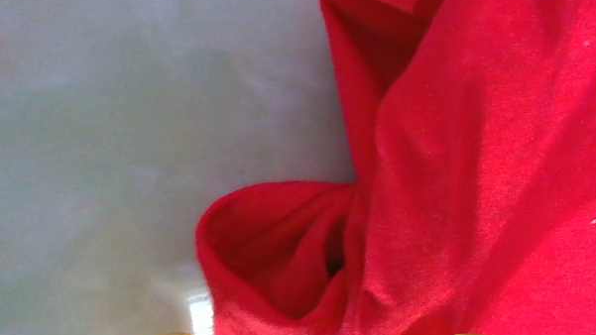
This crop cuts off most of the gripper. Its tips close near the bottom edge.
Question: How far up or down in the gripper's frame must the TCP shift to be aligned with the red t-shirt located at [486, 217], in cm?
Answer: up 2.8 cm

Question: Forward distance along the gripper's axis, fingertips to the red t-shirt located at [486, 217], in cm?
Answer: 0.6 cm

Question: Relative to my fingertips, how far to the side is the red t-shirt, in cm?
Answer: right 3.6 cm

